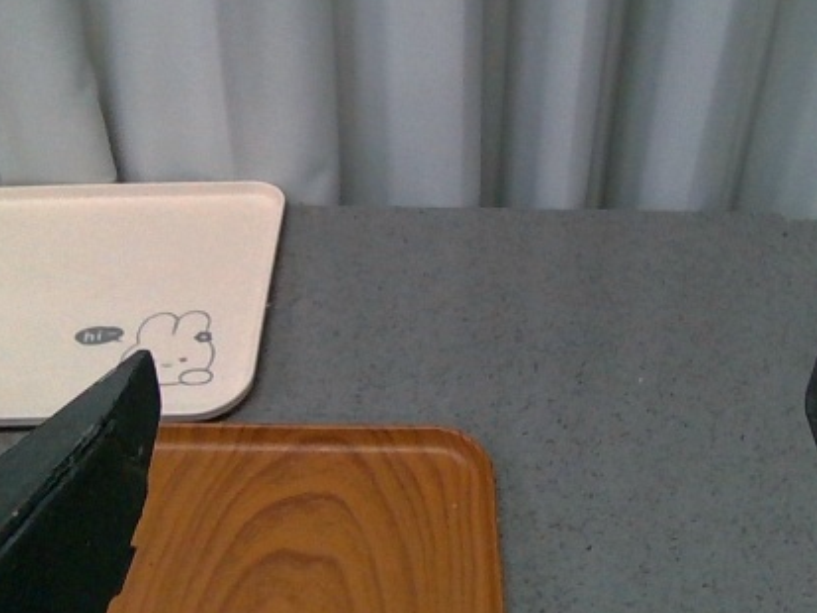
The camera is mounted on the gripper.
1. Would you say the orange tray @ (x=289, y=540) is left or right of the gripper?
left
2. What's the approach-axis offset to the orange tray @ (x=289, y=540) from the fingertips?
~18.0 cm
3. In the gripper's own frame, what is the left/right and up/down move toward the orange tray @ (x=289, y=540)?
left by 6.5 cm, then down by 28.2 cm
